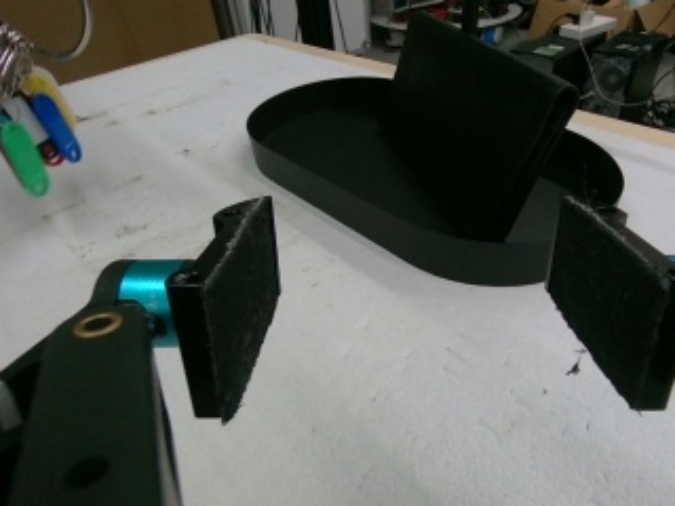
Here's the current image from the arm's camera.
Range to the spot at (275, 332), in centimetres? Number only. 23.5
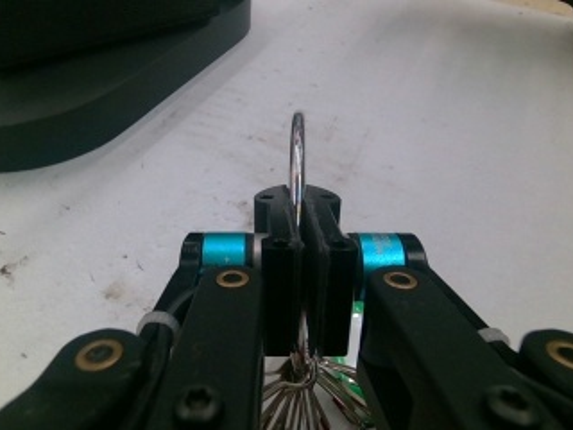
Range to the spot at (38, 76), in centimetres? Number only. 26.4
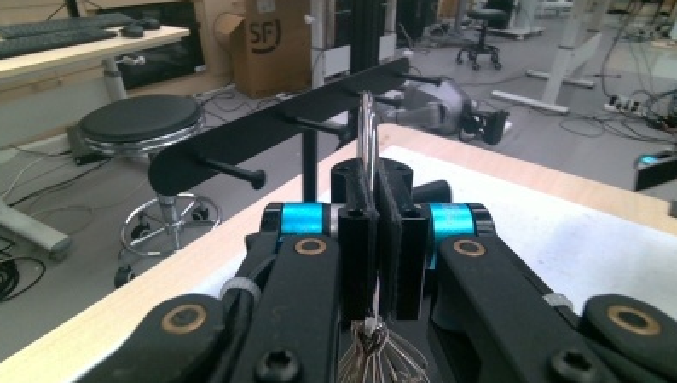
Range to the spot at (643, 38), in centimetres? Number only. 363.9
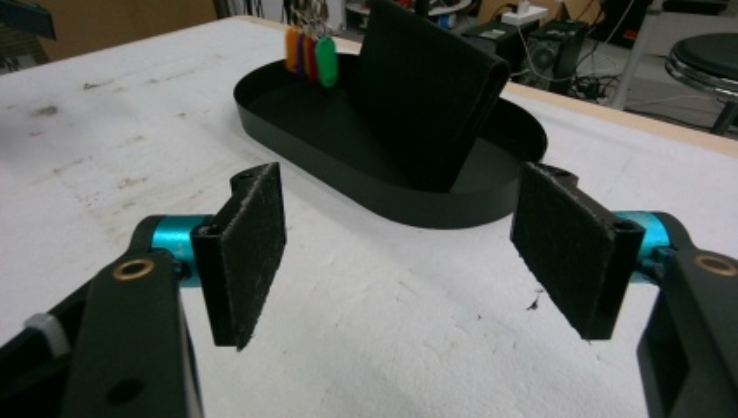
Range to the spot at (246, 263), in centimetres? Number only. 8.5
